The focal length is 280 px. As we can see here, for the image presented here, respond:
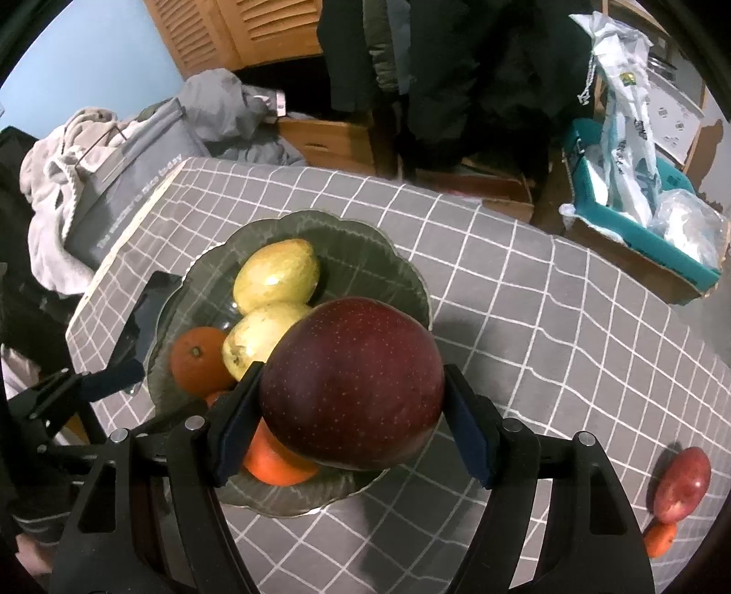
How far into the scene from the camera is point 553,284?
0.189 metres

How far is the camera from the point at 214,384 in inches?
7.65

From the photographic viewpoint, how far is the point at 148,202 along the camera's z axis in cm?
37.6

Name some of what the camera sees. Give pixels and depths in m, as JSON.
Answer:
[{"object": "table", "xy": [525, 320], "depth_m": 0.185}, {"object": "dark red apple", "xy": [352, 384], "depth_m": 0.077}]

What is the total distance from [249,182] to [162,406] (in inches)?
11.20

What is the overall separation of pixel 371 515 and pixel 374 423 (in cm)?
14.0

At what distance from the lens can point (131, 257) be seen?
33.2cm

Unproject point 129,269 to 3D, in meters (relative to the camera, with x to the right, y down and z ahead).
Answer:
(-0.337, -0.040, 0.323)

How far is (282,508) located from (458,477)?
0.112 m

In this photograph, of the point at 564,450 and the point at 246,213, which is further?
the point at 246,213

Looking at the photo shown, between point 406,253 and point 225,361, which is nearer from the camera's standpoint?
point 225,361

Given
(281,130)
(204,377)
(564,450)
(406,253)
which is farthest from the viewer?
(281,130)

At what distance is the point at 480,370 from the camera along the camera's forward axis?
18.0 centimetres

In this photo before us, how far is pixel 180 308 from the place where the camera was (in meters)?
0.237

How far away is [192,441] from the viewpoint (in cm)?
6.1

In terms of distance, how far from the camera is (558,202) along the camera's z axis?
36.6cm

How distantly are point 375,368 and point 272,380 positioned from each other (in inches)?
1.36

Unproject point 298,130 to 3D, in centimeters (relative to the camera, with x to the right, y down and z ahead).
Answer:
(-16.6, -49.0, 72.6)
